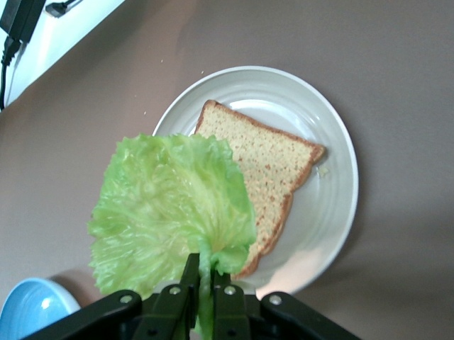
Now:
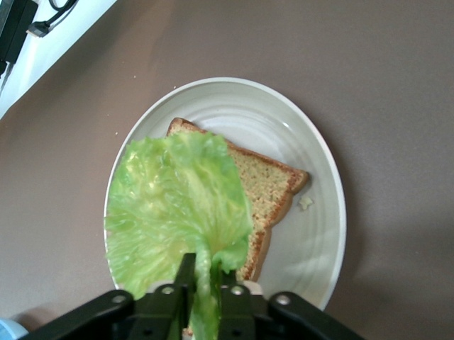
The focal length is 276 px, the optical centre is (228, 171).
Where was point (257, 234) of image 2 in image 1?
[284, 196]
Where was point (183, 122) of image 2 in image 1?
[216, 103]
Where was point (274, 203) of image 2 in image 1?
[299, 171]
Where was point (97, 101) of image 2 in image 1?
[123, 83]
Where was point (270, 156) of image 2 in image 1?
[295, 133]
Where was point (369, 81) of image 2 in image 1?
[377, 72]
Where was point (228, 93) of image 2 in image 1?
[257, 80]
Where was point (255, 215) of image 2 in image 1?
[282, 181]
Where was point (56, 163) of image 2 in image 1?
[82, 140]
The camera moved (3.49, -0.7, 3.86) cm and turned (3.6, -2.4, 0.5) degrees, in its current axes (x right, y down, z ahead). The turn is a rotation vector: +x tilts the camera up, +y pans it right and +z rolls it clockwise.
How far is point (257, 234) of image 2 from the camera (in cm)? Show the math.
Same point in image 1: (284, 196)
Lens distortion: small
With the camera's turn undone = (284, 196) rotated by (-3.6, 2.4, -0.5) degrees = (297, 213)
Shift in x = 297 - 257 = 40 px
Pixels from centre = 297 - 228 = 69 px
Depth = (focal length * move right - pixels from centre * move ahead) / shift = (276 * 3.49 - 69 * 3.86) / 40 = (963.24 - 266.34) / 40 = 696.9 / 40 = 17.4 cm
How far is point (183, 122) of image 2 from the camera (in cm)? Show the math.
Same point in image 1: (216, 103)
Lens distortion: small
With the camera's turn undone = (216, 103) rotated by (-3.6, 2.4, -0.5) degrees = (227, 121)
Shift in x = 227 - 183 = 44 px
Pixels from centre = 227 - 228 = -1 px
Depth = (focal length * move right - pixels from centre * move ahead) / shift = (276 * 3.49 - (-1) * 3.86) / 44 = (963.24 - (-3.86)) / 44 = 967.1 / 44 = 22.0 cm
